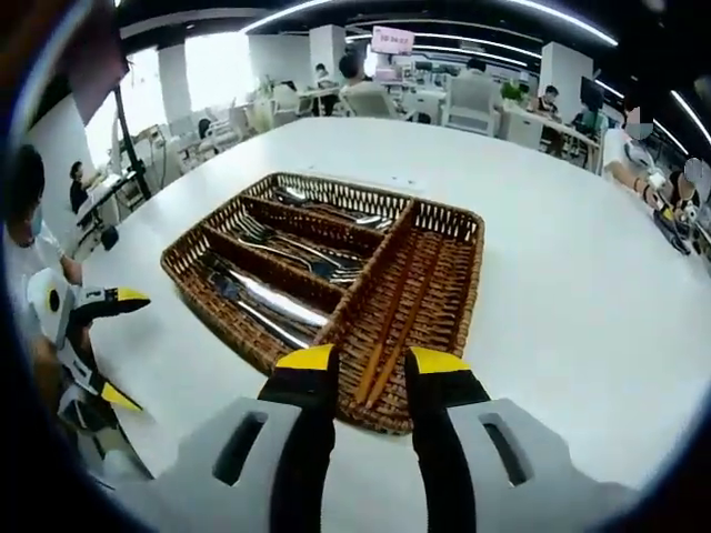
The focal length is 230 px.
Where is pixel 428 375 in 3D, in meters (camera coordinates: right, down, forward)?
(0.024, 0.050, 0.081)

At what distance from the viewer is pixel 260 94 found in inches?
113.51

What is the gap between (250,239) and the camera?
313mm

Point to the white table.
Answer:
[578,244]

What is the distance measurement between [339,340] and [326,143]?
2.060ft

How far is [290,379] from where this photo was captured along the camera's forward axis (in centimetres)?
7.6

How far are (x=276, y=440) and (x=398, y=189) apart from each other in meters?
0.418

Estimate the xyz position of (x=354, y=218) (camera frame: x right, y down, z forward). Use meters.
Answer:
(-0.017, -0.044, 0.342)

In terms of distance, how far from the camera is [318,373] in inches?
3.15

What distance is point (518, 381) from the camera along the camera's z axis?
0.521 feet

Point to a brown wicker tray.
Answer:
(472,261)

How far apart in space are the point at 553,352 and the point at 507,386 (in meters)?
0.074

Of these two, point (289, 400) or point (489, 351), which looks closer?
point (289, 400)

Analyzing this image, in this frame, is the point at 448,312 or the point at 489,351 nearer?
the point at 489,351

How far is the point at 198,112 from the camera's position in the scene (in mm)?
2544

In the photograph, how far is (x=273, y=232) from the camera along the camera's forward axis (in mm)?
323

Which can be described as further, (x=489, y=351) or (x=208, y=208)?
(x=208, y=208)

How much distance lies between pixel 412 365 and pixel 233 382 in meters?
0.178

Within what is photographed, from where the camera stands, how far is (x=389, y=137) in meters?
0.701
